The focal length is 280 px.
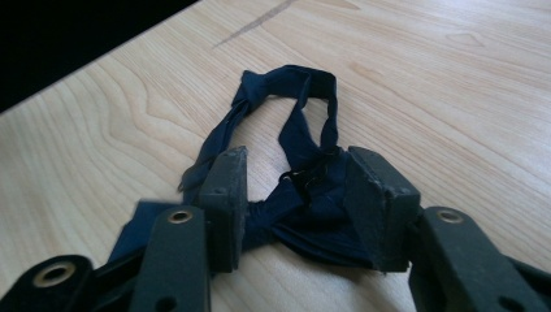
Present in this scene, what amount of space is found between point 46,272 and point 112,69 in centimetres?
19.6

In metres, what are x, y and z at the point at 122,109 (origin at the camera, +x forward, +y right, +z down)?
(0.181, -0.098, -0.030)

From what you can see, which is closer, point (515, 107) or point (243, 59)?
point (515, 107)

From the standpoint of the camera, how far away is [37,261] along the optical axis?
0.128m

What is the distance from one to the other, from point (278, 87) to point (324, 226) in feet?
0.304

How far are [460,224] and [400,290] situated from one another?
1.83 inches

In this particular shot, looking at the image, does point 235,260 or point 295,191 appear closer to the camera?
point 235,260

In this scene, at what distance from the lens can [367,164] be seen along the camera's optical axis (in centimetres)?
8.3

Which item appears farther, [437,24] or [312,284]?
[437,24]

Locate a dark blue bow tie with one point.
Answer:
(298, 143)

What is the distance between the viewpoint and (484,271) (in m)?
0.052

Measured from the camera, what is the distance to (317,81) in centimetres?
15.4

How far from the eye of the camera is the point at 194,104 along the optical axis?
0.566 feet

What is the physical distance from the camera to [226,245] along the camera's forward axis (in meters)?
0.073

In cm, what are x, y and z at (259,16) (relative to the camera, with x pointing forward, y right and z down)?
(22.0, -1.2, -10.9)

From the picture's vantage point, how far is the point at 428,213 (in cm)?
6.8

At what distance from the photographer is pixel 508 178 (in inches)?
4.51

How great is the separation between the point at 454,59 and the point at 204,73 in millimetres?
152
